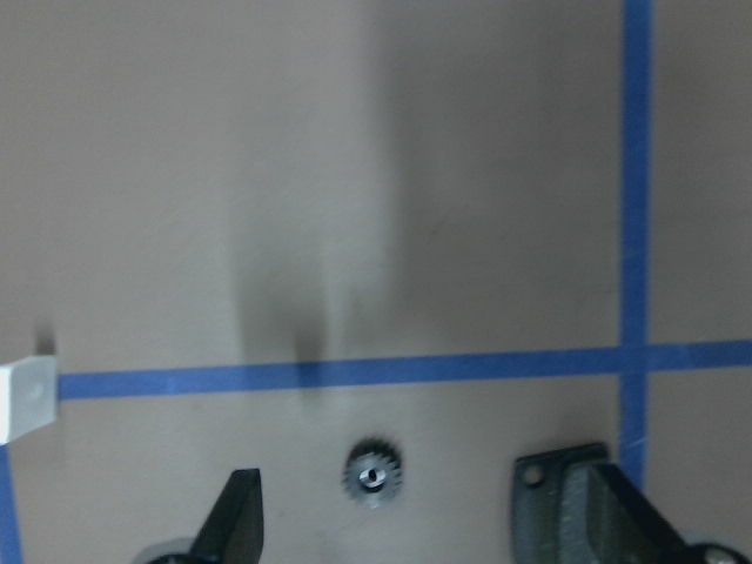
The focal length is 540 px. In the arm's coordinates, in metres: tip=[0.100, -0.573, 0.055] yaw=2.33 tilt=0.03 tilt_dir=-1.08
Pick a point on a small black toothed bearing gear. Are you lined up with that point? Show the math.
Small black toothed bearing gear: pixel (374, 461)
Where the gripper would land: (415, 422)
Error right in the image ~ -0.016 m
Error up in the image ~ -0.015 m
Image right, in the arm's axes = (cos(yaw), sin(yaw)) = (cos(2.33), sin(2.33)) = (-0.688, 0.725)
Image up, in the arm's axes = (-sin(yaw), cos(yaw)) = (-0.725, -0.688)
Move = error right * image right + error up * image up = -0.016 * (-0.688, 0.725) + (-0.015) * (-0.725, -0.688) = (0.022, -0.001) m
Goal = tip + move = (0.100, -0.573) + (0.022, -0.001) = (0.122, -0.574) m
Distance to move = sqrt(0.022**2 + (-0.001)**2) = 0.022 m
Lined up (within 0.02 m)? 0.022 >= 0.02, so no
